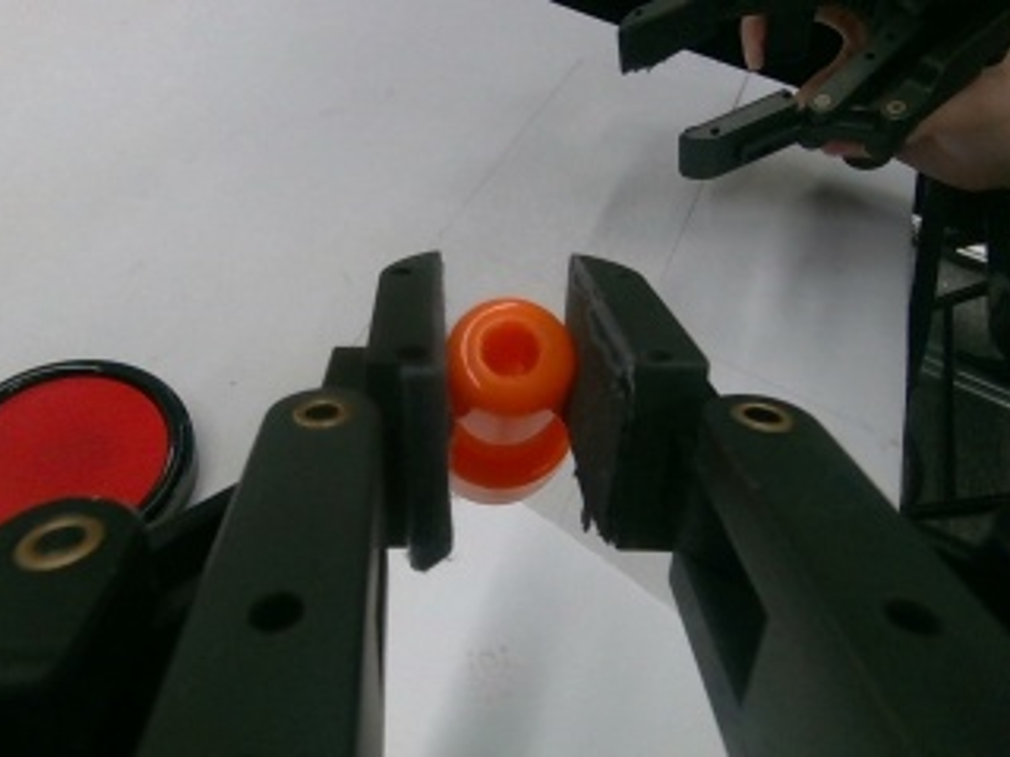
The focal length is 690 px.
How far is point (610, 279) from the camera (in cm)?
10.6
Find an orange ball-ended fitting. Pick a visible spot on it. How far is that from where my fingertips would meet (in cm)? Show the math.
Where the fingertips would meet: pixel (488, 349), depth ≈ 10.8 cm
Orange ball-ended fitting: pixel (509, 345), depth ≈ 10.7 cm
Forward = object depth - fingertip depth = 10.7 - 10.8 = -0.1 cm
Right of the fingertips ≈ 0.3 cm
Down from the fingertips ≈ -0.1 cm
Total distance = √(forward² + right² + down²) = √((-0.1)² + 0.3² + (-0.1)²) = 0.3 cm
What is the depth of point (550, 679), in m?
0.189
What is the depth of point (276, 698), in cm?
4.6
